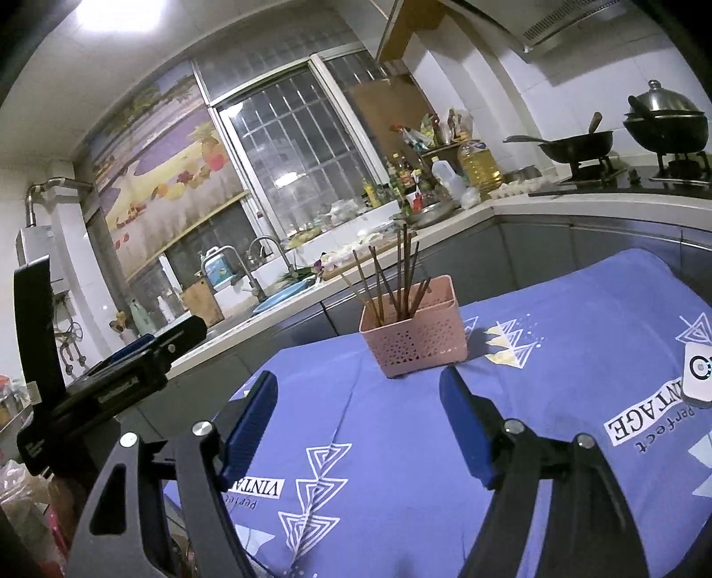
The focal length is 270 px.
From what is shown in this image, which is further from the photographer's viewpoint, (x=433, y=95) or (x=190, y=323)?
(x=433, y=95)

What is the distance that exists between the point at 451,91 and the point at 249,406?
1560 mm

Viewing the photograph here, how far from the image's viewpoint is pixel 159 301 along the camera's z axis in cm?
140.3

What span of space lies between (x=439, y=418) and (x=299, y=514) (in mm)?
234

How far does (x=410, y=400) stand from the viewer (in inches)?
15.83

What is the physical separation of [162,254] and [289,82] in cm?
137.8

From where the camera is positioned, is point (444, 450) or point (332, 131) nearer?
point (444, 450)

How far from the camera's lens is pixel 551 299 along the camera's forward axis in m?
0.438

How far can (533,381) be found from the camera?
0.305 metres

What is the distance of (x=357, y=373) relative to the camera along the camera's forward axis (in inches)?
21.08

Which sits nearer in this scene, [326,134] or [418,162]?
[418,162]

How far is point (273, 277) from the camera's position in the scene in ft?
4.637

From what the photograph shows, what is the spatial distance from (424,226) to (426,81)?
3.109 ft

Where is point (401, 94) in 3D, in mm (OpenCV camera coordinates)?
(263, -1289, 1302)

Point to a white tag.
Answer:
(698,373)

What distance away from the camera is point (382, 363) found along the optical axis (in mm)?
466

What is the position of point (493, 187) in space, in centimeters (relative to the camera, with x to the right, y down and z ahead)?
(62.7, -54.4, 107.8)

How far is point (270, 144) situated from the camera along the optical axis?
143.4 cm
